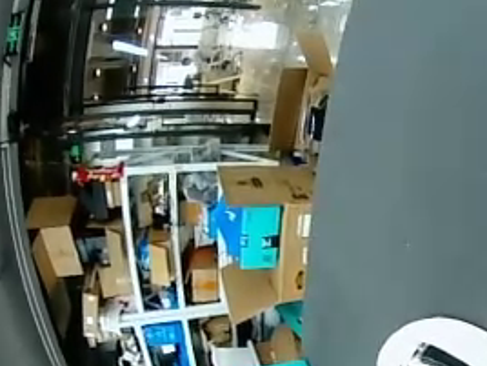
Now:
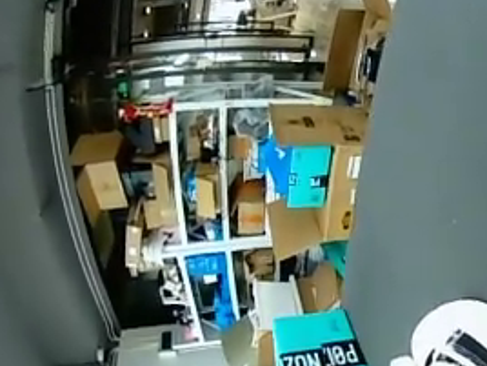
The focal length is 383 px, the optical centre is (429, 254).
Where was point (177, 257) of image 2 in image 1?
[134, 327]
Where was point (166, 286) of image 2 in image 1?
[125, 357]
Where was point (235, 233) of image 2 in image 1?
[190, 301]
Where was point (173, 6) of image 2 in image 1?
[122, 69]
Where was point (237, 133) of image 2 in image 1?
[187, 198]
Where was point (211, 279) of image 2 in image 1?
[169, 349]
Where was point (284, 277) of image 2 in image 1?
[242, 343]
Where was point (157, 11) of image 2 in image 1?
[106, 74]
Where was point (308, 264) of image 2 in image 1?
[264, 330]
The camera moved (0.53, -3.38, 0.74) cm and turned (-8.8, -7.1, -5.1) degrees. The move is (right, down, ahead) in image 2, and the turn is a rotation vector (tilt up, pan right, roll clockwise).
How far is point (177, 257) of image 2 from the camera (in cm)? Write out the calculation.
In image 1: (134, 327)
Lens distortion: too large to triangulate
Depth by eye ≈ 266.3 cm
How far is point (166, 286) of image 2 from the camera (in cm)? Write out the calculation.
In image 1: (125, 357)
Lens distortion: too large to triangulate
Depth by eye ≈ 291.7 cm
